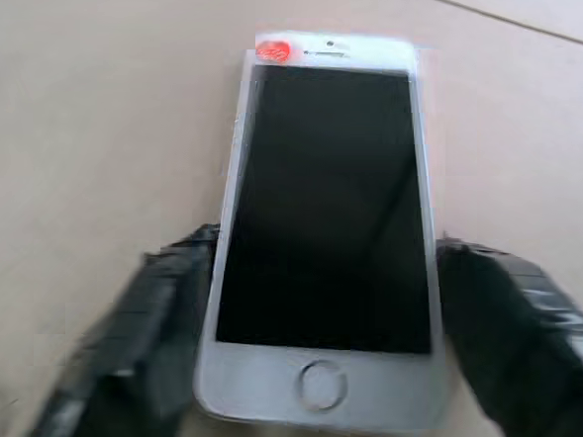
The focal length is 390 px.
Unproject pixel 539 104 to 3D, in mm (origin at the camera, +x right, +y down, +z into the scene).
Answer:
(81, -37, 129)

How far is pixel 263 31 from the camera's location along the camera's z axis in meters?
0.14

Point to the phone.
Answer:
[327,215]

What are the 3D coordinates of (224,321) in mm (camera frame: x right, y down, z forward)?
(-15, 23, 87)

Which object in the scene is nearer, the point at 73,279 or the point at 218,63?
the point at 73,279

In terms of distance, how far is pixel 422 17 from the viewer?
14.6cm

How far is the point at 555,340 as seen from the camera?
2.30 inches

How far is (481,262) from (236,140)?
6.9 cm

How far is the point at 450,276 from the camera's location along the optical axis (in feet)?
0.30

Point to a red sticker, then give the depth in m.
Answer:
[272,51], 0.124 m

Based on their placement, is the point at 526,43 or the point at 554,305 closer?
the point at 554,305

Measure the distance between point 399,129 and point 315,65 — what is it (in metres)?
0.03

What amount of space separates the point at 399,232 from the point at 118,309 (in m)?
0.07

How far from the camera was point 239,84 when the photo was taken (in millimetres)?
129

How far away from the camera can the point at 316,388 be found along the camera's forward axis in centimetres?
8.2

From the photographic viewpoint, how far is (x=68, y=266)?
0.10 metres

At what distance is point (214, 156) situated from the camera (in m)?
0.12

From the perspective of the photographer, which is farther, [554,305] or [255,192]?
[255,192]

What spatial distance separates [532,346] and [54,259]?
10.9 centimetres
